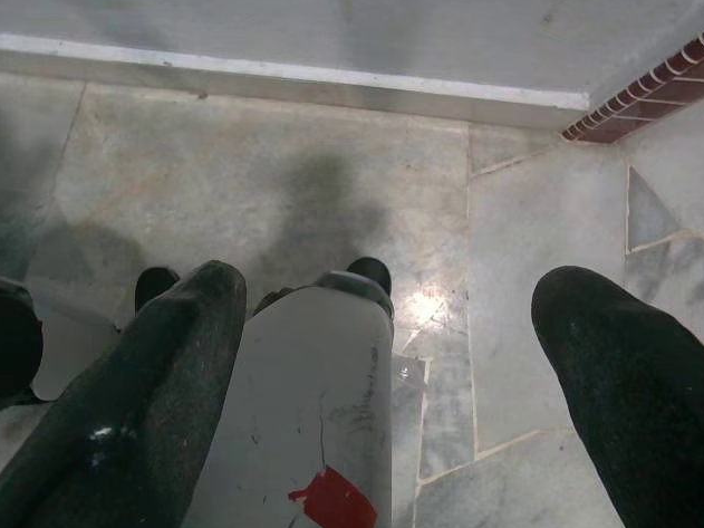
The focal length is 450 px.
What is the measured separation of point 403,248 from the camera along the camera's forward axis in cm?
62.7

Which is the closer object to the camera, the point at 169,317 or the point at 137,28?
the point at 169,317

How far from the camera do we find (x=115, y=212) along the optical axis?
0.65m

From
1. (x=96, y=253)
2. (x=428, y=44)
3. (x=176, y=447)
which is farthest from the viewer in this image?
(x=96, y=253)

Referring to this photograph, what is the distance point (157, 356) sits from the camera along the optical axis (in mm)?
63

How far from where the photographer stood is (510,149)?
619 millimetres

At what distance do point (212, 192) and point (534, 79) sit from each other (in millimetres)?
433

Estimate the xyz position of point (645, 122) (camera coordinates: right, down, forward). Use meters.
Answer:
(0.347, -0.168, 0.534)

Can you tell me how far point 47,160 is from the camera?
2.135 feet

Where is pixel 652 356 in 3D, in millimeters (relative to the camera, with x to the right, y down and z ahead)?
(44, 13, 66)

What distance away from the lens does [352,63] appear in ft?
1.60

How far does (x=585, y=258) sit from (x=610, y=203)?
0.08 metres

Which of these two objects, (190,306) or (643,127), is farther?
(643,127)

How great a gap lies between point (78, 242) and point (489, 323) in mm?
594

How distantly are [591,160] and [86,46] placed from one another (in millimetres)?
656

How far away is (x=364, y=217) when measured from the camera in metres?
0.63

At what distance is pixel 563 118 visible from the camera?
56.3cm

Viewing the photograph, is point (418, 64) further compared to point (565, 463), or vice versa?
point (565, 463)

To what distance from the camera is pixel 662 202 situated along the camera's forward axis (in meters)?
0.61

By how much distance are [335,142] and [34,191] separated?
43.8 cm

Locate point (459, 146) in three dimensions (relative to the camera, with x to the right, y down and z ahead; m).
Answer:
(0.147, -0.160, 0.621)

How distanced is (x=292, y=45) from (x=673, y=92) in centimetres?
39.1

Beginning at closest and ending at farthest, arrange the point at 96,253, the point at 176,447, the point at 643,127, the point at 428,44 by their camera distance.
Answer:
the point at 176,447 → the point at 428,44 → the point at 643,127 → the point at 96,253
